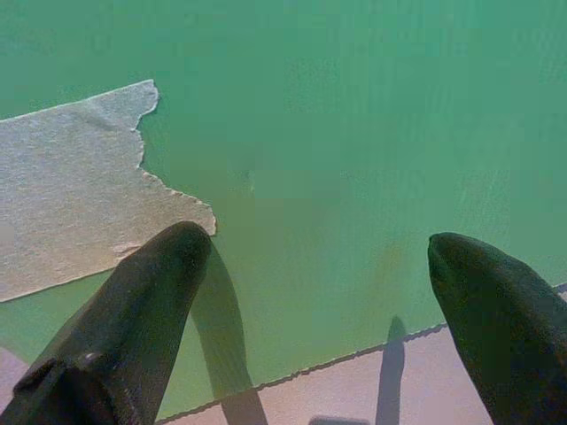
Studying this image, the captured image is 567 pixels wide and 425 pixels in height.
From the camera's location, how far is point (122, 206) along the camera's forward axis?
0.101 metres

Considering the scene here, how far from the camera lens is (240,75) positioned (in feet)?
0.304

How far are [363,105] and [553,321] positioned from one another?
0.228 ft

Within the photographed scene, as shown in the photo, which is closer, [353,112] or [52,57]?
[52,57]

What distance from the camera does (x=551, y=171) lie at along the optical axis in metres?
0.137

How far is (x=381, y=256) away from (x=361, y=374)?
93 millimetres

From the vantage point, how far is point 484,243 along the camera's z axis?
8.9cm

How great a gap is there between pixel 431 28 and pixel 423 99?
19 millimetres

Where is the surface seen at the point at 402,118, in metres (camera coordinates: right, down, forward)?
(0.035, -0.029, 0.111)

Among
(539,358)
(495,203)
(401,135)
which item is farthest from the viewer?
(495,203)

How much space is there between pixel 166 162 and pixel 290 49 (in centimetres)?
4.4

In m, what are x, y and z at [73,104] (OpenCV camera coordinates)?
(-0.049, -0.025, 0.084)

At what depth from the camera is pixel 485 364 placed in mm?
78

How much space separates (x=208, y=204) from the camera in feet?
0.354

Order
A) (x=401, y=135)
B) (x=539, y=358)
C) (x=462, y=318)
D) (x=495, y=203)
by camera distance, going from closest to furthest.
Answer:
(x=539, y=358), (x=462, y=318), (x=401, y=135), (x=495, y=203)

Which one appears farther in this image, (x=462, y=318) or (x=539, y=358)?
(x=462, y=318)

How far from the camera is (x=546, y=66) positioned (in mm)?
115

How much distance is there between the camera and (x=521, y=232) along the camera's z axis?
0.496ft

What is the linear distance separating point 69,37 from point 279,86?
4.9 cm

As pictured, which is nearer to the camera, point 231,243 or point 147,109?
point 147,109

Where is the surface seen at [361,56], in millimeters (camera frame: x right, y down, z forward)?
(20, -42, 98)

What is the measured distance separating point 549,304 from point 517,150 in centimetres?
8.0

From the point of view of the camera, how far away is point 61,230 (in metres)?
0.100
